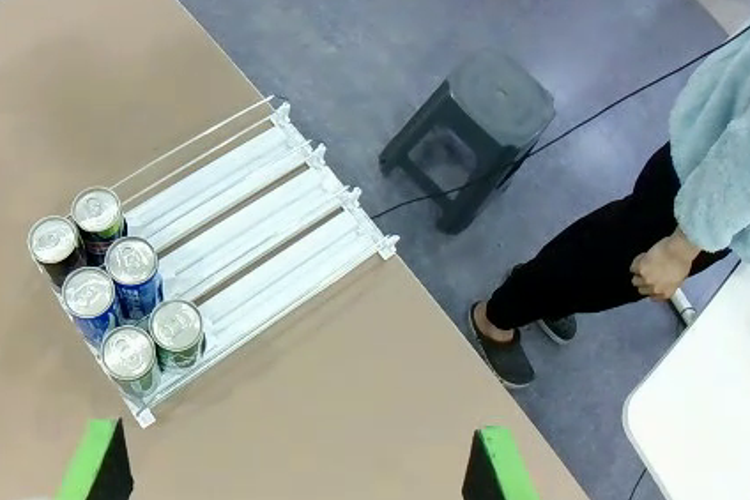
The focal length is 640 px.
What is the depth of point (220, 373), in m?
0.724
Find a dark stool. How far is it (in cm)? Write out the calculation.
Position in the image: (490, 103)
Endpoints: (428, 101), (510, 174)
Size in the image = sqrt((510 - 428)^2 + (174 - 101)^2) = 110 px
True size ≈ 28.4 cm
Distance from the camera = focal length * true size / size in the image = 640 * 28.4 / 110 = 165.2 cm
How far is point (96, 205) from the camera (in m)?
0.640
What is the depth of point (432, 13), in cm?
214.5
